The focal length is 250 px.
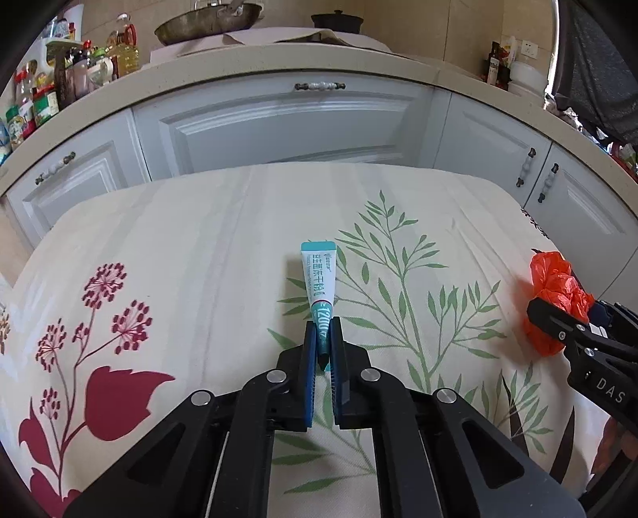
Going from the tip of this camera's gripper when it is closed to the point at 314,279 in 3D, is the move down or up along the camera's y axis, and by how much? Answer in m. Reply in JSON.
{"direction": "up", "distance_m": 0.028}

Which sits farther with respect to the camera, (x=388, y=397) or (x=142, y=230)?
(x=142, y=230)

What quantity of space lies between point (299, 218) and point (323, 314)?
0.116 meters

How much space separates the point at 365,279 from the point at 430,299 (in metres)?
0.048

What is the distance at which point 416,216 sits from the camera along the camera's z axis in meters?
0.223

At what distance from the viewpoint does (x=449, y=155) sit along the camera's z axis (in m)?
0.640

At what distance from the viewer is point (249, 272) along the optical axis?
16.7 centimetres

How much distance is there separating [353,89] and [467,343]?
0.585 m

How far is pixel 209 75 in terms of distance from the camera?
11.95 inches

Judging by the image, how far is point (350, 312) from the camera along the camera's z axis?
0.148 metres

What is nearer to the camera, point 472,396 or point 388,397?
point 388,397

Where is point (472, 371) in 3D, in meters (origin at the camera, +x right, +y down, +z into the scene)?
(0.092, 0.064, 0.120)

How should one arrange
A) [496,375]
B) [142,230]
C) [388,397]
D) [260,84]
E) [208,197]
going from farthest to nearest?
1. [260,84]
2. [208,197]
3. [142,230]
4. [496,375]
5. [388,397]

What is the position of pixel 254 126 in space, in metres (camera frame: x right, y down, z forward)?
(-0.144, -0.297, 0.440)

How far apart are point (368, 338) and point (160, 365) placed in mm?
127

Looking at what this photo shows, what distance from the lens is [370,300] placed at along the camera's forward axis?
15.5 cm

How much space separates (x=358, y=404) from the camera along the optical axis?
0.065 metres

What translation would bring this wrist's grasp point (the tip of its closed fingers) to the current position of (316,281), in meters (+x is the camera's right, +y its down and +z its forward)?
(-0.003, -0.027, 0.006)

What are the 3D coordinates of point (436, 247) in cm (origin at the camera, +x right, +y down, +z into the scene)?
(9.7, -1.7, 19.3)

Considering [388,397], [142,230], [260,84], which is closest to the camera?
[388,397]

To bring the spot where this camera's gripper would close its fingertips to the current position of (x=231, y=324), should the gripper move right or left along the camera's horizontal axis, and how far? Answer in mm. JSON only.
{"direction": "left", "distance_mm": 55}

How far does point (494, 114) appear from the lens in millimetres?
434

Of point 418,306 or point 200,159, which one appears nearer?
point 418,306

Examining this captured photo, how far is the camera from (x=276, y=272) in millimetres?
168

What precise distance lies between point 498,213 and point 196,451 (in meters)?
0.344

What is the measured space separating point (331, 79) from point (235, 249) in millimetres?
487

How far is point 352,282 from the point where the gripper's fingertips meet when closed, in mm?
47
